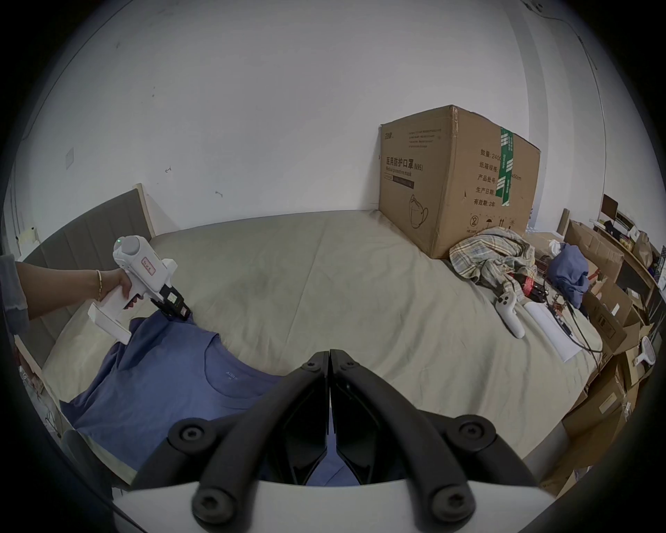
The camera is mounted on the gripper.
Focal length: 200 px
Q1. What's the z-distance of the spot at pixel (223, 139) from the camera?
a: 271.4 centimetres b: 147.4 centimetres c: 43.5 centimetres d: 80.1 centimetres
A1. d: 80.1 centimetres

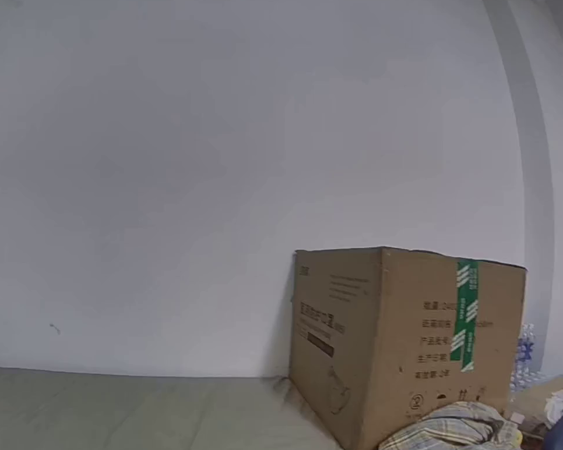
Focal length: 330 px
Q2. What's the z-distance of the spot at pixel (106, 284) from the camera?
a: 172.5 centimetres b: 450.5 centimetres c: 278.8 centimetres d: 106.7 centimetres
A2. d: 106.7 centimetres

